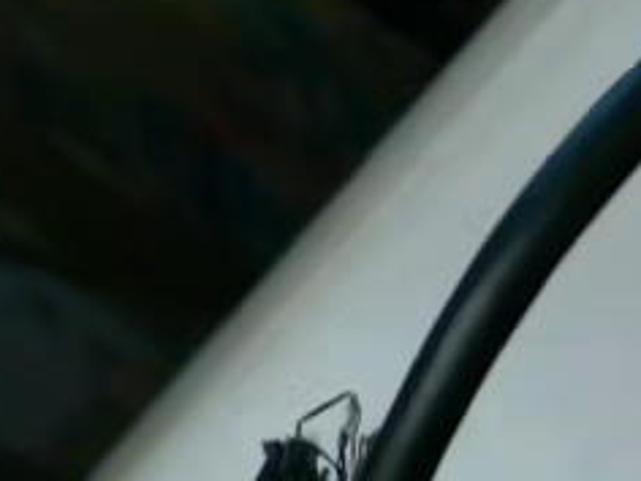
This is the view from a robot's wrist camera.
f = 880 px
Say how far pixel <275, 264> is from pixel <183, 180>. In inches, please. My estimate is 3.3 in.
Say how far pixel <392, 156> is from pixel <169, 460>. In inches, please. My estimate is 11.7 in.
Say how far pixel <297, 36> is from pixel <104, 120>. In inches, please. My estimate is 5.7 in.
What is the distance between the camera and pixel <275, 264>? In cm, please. Somewhere near 60.0 cm.
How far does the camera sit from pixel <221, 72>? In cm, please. That's 54.4 cm.
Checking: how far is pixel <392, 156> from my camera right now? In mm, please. 519 mm.
